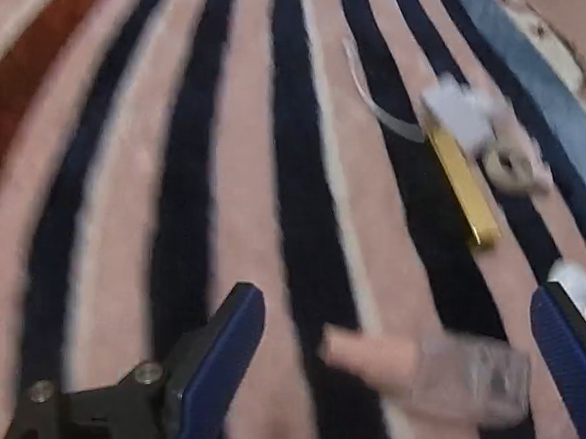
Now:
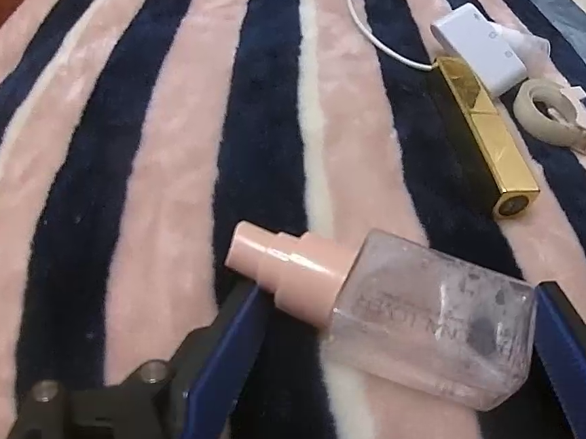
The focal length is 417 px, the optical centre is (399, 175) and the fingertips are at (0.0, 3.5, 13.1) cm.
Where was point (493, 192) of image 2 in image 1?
[469, 235]
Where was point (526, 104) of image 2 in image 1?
[493, 162]
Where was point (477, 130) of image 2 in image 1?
[455, 185]
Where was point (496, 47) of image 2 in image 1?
[470, 115]
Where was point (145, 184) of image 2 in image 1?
[228, 240]
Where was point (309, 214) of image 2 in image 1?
[347, 260]
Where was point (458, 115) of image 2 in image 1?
[442, 174]
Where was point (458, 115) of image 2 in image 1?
[441, 174]
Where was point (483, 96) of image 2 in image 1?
[460, 157]
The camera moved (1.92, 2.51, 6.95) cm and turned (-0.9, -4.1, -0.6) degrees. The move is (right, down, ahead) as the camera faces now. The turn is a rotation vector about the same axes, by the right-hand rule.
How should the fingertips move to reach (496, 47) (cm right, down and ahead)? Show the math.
Same point in image 1: (470, 115)
Lens distortion: too large to triangulate
Depth ≈ 21.4 cm
Right of the camera ≈ 5.2 cm
Down from the camera ≈ -6.9 cm
Offset = (right, down, depth) - fingertips = (5.2, -6.9, 21.4) - (0.0, 3.5, 13.1) = (5.2, -10.4, 8.3) cm
Between the fingers? no
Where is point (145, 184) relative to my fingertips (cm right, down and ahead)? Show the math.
Same point in image 1: (228, 240)
Lens distortion: too large to triangulate
Depth ≈ 12.8 cm
Right of the camera ≈ -9.0 cm
Down from the camera ≈ 0.3 cm
Offset = (right, down, depth) - fingertips = (-9.0, 0.3, 12.8) - (0.0, 3.5, 13.1) = (-9.0, -3.2, -0.3) cm
Between the fingers? no
